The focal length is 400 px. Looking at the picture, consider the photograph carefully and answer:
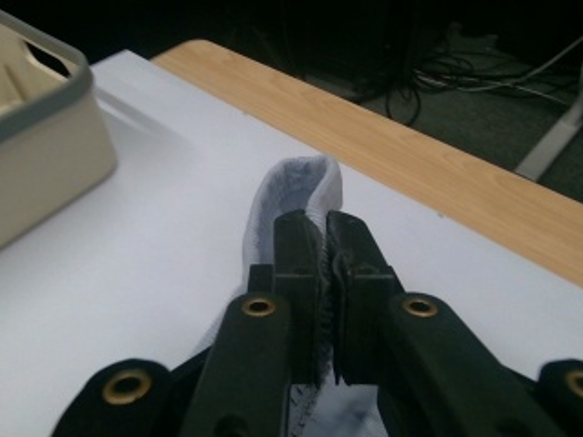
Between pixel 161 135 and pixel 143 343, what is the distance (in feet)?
0.641

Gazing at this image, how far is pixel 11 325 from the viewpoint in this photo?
0.786ft

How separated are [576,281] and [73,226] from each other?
35.8cm

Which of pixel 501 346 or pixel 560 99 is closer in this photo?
pixel 501 346

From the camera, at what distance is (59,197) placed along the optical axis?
0.952 ft

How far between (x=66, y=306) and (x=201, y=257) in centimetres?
8.9

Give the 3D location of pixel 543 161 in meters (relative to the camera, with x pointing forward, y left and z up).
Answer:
(1.250, -0.790, 0.180)

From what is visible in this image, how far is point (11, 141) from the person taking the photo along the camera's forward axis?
23.8 cm

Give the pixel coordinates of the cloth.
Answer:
(299,195)

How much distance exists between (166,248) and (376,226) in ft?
0.485

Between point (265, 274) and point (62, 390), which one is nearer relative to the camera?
point (265, 274)

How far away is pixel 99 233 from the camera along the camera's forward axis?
0.284 m

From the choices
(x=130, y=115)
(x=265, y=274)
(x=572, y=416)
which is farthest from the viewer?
(x=130, y=115)

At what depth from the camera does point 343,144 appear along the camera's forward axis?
14.59 inches

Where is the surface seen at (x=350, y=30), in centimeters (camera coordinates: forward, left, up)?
(133.5, -19.9, 63.6)

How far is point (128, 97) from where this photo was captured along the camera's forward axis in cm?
39.5

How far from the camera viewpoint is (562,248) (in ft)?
0.950

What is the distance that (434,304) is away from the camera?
0.073 metres
